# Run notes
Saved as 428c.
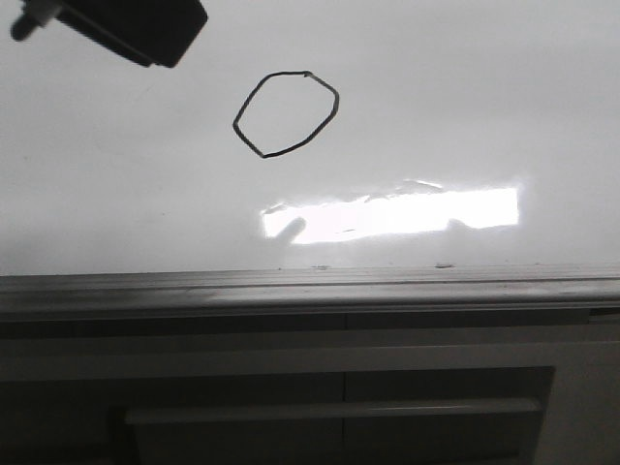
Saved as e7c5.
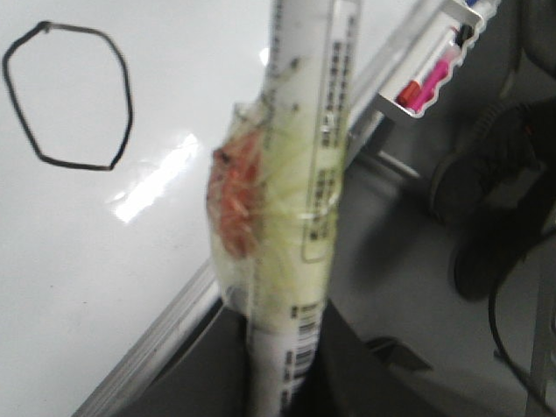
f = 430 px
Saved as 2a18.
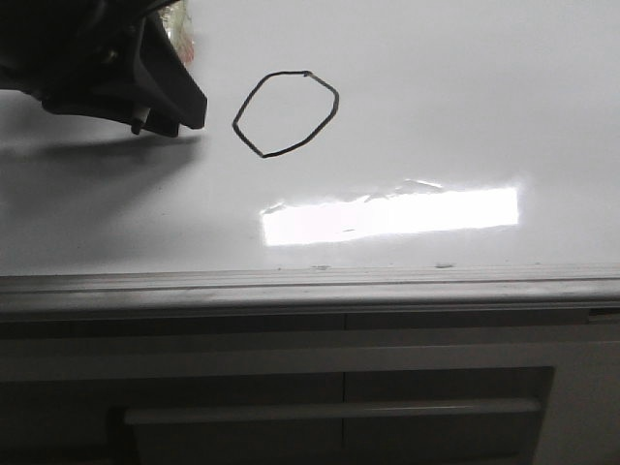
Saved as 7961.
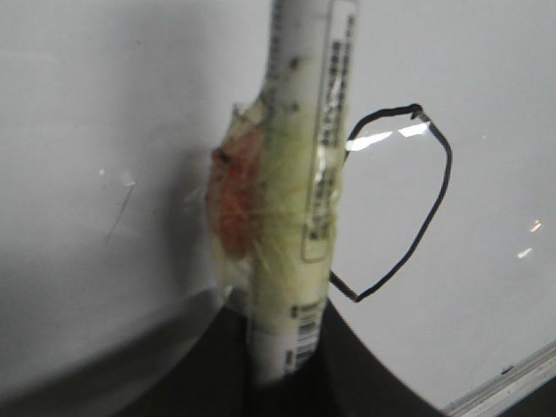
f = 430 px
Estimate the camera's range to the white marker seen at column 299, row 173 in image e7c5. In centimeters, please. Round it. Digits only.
7
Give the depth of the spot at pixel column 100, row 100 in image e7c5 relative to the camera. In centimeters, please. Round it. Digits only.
22
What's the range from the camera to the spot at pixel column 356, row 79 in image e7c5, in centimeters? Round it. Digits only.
32
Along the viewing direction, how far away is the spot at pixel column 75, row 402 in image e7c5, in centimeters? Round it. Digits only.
22
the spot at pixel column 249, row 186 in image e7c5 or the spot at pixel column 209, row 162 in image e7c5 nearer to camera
spot at pixel column 249, row 186 in image e7c5
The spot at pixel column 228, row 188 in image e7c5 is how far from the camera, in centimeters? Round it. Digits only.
9
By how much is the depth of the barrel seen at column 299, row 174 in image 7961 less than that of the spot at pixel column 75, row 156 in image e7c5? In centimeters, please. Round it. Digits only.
14
